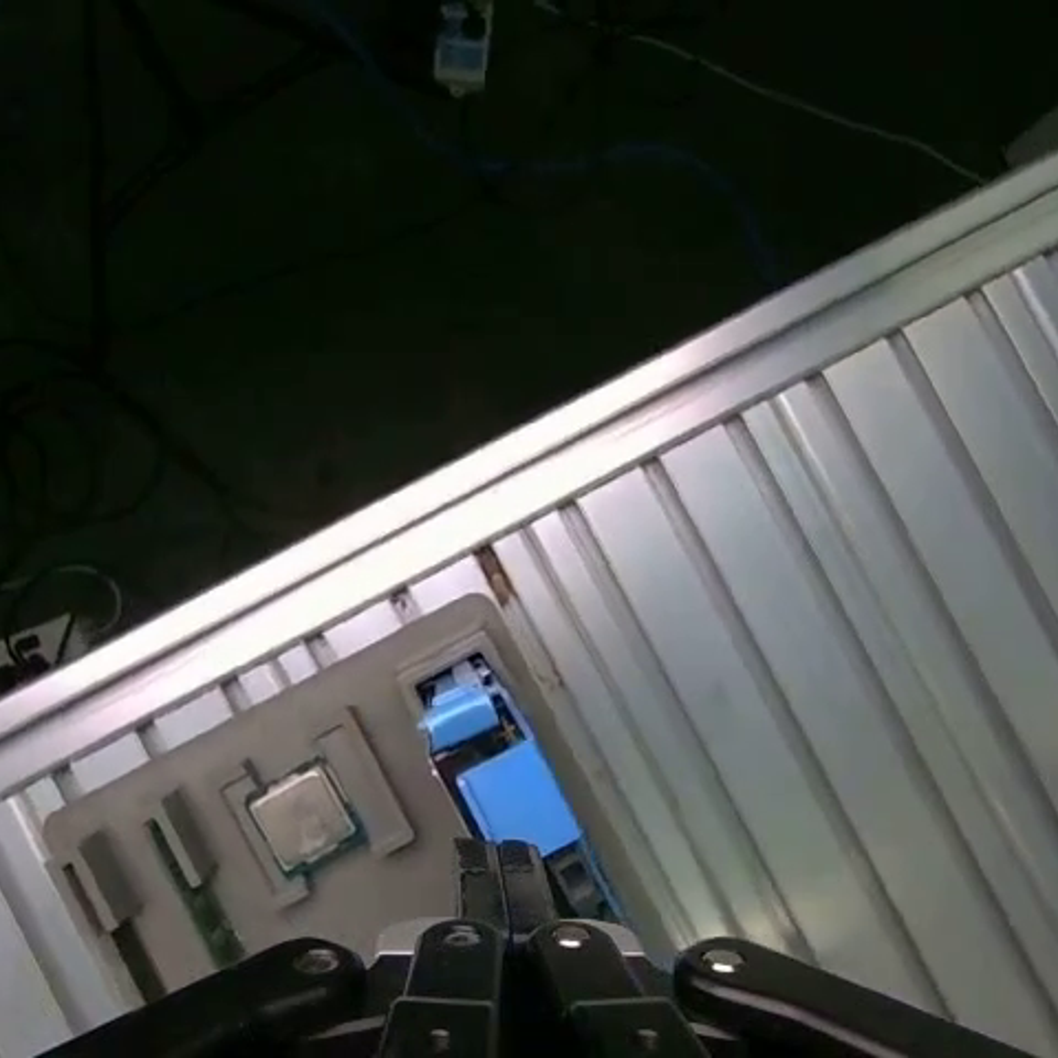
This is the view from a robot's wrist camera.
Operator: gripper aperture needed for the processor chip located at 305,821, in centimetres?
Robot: 3.4
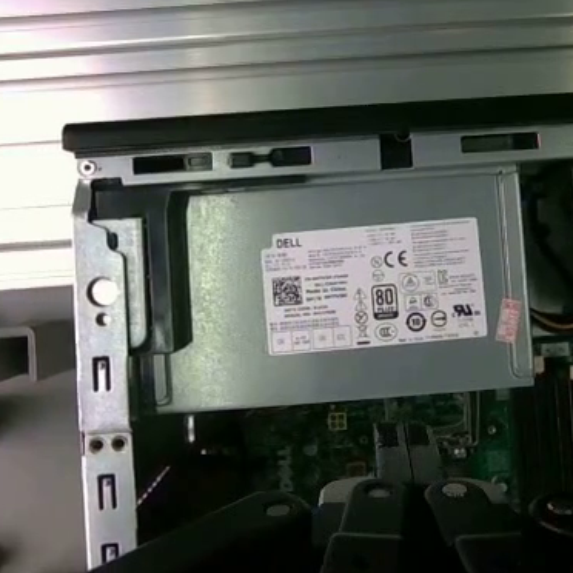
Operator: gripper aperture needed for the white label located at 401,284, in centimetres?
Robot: 4.2
